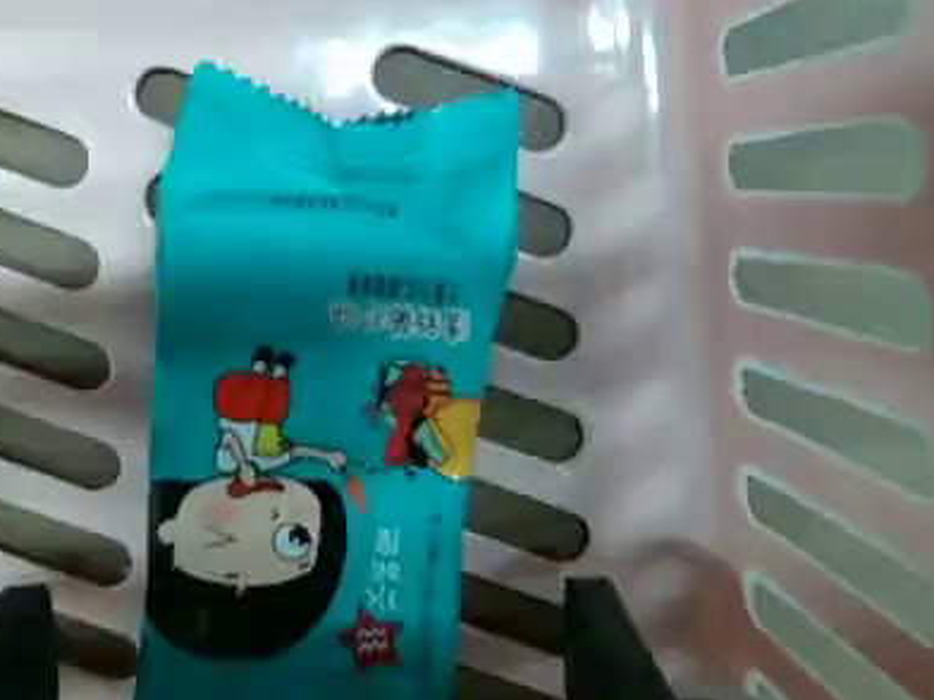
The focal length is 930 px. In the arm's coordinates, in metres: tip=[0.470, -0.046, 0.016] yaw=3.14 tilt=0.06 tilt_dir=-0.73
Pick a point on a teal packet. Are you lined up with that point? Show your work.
Teal packet: pixel (335, 254)
Going straight down, the gripper lands at: (318, 593)
Gap right in the picture ≈ 0.005 m
Gap up in the picture ≈ 0.058 m
Picture right, in the arm's axes = (cos(yaw), sin(yaw)) = (cos(3.14), sin(3.14)) = (-1.000, 0.002)
Picture up, in the arm's axes = (-sin(yaw), cos(yaw)) = (-0.002, -1.000)
Move = gap right × picture right + gap up × picture up = 0.005 × (-1.000, 0.002) + 0.058 × (-0.002, -1.000) = (-0.005, -0.058) m
Target = tip + move = (0.470, -0.046) + (-0.005, -0.058) = (0.465, -0.104) m
Distance to move = √((-0.005)² + (-0.058)²) = 0.058 m
Lined up (within 0.02 m)? 0.058 ≥ 0.02, so no
